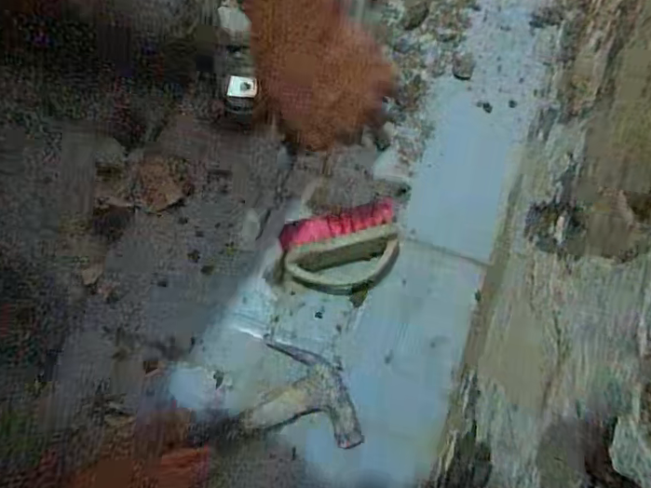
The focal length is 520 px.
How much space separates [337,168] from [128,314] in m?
0.27

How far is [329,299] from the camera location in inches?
21.91

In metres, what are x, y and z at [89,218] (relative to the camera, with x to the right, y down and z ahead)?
(-0.252, -0.027, 0.570)

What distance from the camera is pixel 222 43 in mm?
584

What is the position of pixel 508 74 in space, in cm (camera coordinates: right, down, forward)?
(21.4, -19.8, 60.7)

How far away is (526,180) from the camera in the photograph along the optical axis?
579 millimetres

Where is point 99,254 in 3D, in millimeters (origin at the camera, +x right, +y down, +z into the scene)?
(-240, 11, 564)

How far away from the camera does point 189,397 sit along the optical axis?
531mm

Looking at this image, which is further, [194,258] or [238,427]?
[194,258]

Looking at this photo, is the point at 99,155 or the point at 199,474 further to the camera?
the point at 99,155

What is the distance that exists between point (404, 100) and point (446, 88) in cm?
5.3

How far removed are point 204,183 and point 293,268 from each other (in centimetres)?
15.7

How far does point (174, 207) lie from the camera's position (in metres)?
0.58

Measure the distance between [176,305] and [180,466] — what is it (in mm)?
157

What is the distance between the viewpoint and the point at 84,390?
52.4 centimetres

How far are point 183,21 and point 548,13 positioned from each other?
42.3cm

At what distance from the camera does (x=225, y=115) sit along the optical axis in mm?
590

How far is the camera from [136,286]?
56.0cm

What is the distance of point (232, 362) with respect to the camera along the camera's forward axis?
541 mm

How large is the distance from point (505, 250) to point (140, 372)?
15.94 inches

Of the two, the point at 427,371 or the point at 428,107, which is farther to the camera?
the point at 428,107
